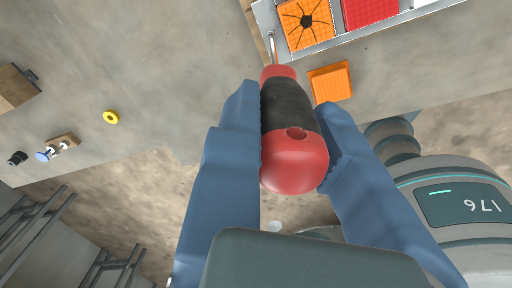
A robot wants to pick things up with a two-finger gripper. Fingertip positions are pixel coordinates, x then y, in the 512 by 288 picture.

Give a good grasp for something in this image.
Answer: [[44, 140], [63, 157]]

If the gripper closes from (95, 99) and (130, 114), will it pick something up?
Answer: No

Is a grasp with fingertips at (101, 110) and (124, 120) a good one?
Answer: Yes

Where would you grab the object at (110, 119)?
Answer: [[101, 106], [123, 123]]

